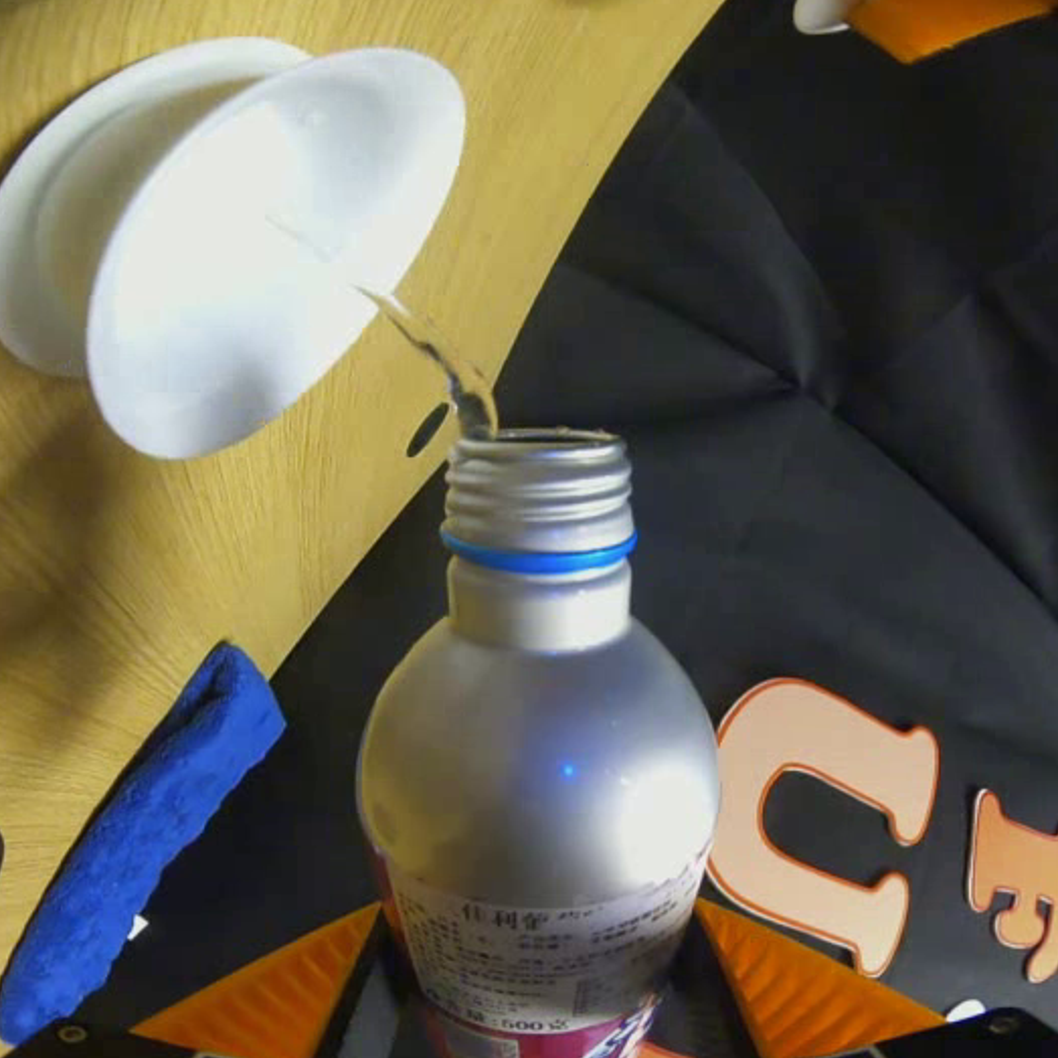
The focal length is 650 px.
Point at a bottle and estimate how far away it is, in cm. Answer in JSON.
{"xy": [537, 737], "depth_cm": 8.4}
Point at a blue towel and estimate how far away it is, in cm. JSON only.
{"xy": [213, 737], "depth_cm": 38.0}
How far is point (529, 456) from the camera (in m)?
0.080
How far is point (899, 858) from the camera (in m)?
0.615
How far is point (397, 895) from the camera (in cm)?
9.7
